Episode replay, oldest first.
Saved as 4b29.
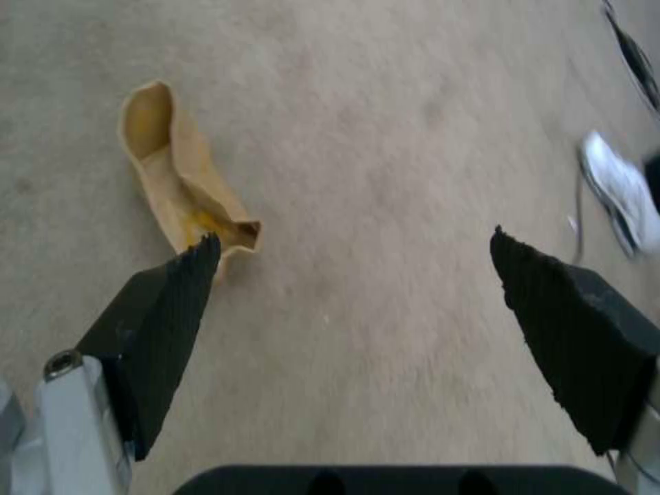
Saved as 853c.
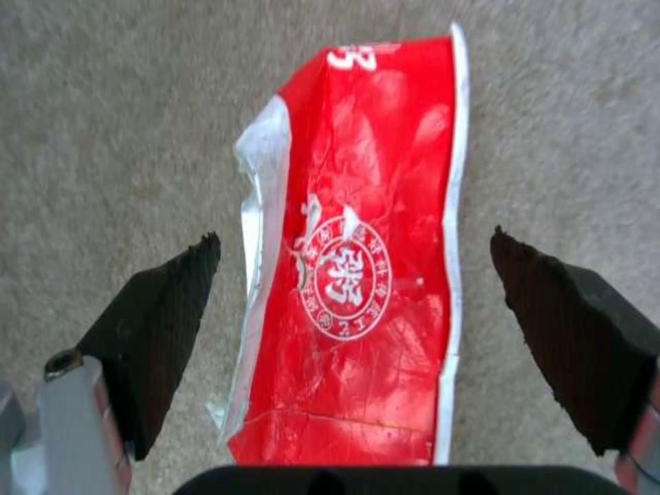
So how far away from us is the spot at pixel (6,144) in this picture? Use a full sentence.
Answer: The image puts the spot at pixel (6,144) at a depth of 19.5 cm.
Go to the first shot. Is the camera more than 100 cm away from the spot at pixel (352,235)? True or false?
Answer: false
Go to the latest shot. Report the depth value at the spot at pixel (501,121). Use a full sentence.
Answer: By my estimate, the spot at pixel (501,121) is 14.3 cm from the camera.
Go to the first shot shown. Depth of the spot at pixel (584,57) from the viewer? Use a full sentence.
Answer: Along the camera's viewing axis, the spot at pixel (584,57) is 116.2 cm out.
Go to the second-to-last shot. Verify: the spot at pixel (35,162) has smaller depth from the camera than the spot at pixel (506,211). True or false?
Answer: true
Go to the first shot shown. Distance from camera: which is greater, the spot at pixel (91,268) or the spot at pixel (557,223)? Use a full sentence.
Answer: From the camera's viewpoint, the farther of the spot at pixel (91,268) and the spot at pixel (557,223) is the spot at pixel (557,223).
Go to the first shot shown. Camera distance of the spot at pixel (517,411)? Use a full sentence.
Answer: The spot at pixel (517,411) has a depth from the camera of 55.2 cm.
